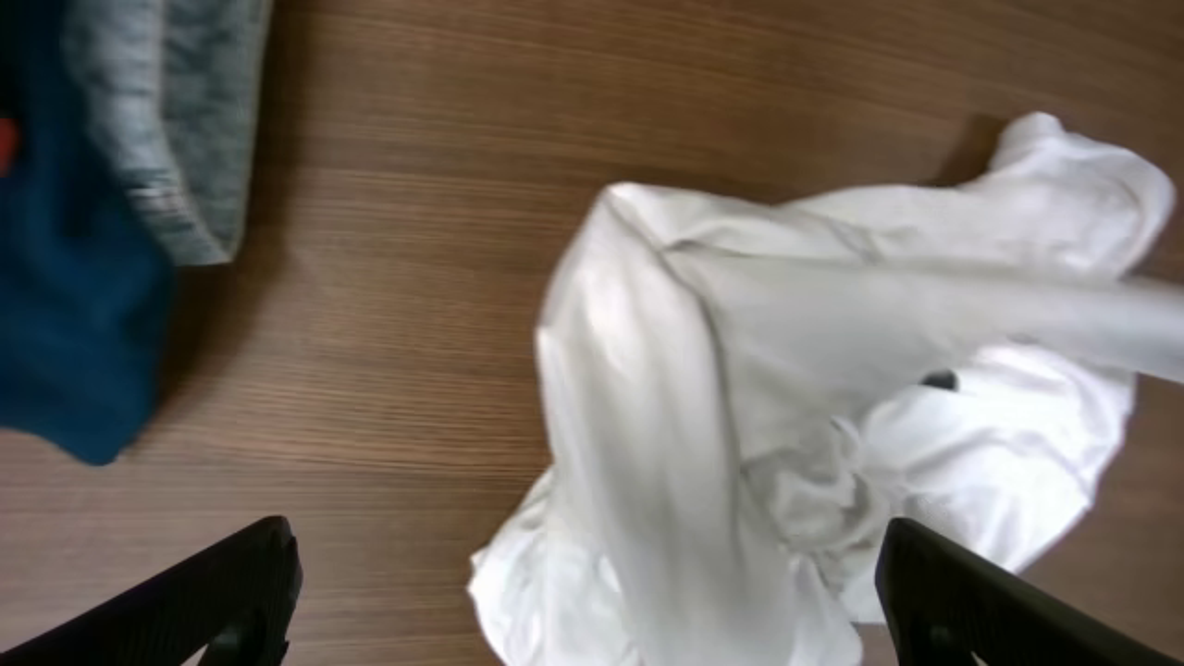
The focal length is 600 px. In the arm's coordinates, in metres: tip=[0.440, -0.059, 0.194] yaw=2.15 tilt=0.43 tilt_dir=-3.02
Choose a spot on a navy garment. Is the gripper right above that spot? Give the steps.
Navy garment: at (84, 261)
Spot straight below the gripper: (506, 373)
Offset right in the picture ≈ -0.140 m
Offset up in the picture ≈ 0.047 m
Picture right, in the arm's axes = (cos(yaw), sin(yaw)) = (cos(2.15), sin(2.15)) = (-0.547, 0.837)
Picture up, in the arm's axes = (-sin(yaw), cos(yaw)) = (-0.837, -0.547)
Move = offset right * picture right + offset up * picture up = -0.140 * (-0.547, 0.837) + 0.047 * (-0.837, -0.547) = (0.037, -0.143) m
Target = tip + move = (0.440, -0.059) + (0.037, -0.143) = (0.477, -0.202) m
Length of the move = sqrt(0.037^2 + (-0.143)^2) = 0.148 m
Lined up (within 0.02 m)? 0.148 >= 0.02, so no
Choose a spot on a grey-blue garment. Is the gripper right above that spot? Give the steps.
Grey-blue garment: at (161, 54)
Spot straight below the gripper: (506, 373)
Offset right in the picture ≈ -0.118 m
Offset up in the picture ≈ 0.116 m
Picture right, in the arm's axes = (cos(yaw), sin(yaw)) = (cos(2.15), sin(2.15)) = (-0.547, 0.837)
Picture up, in the arm's axes = (-sin(yaw), cos(yaw)) = (-0.837, -0.547)
Move = offset right * picture right + offset up * picture up = -0.118 * (-0.547, 0.837) + 0.116 * (-0.837, -0.547) = (-0.033, -0.162) m
Target = tip + move = (0.440, -0.059) + (-0.033, -0.162) = (0.407, -0.221) m
Length of the move = sqrt((-0.033)^2 + (-0.162)^2) = 0.165 m
Lined up (within 0.02 m)? 0.165 >= 0.02, so no
